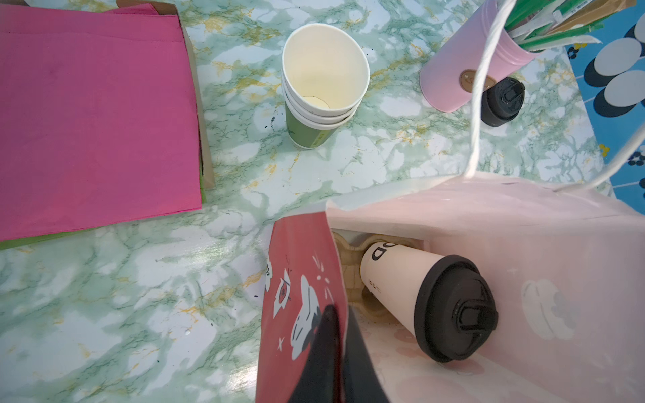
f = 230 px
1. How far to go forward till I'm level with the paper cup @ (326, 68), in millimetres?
222
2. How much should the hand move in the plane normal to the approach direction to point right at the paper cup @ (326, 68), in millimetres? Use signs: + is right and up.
[-8, 88]
